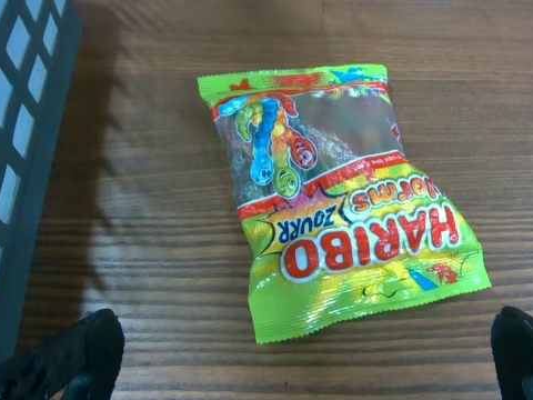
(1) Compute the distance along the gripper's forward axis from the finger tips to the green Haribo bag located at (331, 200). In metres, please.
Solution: Roughly 0.111 metres.
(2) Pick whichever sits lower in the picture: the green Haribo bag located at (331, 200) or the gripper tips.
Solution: The gripper tips are lower in the picture.
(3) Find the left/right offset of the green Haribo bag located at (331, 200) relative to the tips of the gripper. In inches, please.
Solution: Roughly 0.5 inches to the right for the green Haribo bag located at (331, 200).
